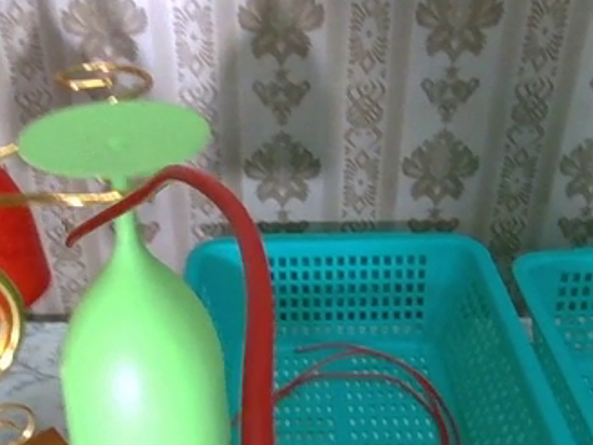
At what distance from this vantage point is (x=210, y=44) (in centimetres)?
58.1

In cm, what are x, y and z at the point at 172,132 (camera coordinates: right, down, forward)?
(-5.0, -3.5, 28.2)

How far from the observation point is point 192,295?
0.328m

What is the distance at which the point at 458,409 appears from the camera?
1.938ft

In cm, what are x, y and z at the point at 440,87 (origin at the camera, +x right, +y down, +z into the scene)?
(12.0, -11.2, 60.5)

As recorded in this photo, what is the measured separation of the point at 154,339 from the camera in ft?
0.990

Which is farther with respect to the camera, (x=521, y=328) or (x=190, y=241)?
(x=190, y=241)

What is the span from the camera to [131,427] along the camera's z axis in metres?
0.309

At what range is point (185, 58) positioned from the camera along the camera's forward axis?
585mm

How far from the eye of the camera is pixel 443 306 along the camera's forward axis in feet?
2.129

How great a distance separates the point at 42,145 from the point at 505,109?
0.448m

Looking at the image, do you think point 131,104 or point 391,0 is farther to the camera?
point 391,0

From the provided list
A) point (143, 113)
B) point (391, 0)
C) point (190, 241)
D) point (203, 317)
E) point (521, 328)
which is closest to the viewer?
point (143, 113)

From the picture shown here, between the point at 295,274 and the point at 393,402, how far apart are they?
0.143m

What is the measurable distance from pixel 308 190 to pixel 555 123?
8.76 inches

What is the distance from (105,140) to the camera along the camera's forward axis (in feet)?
0.909

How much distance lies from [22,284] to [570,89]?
464 millimetres
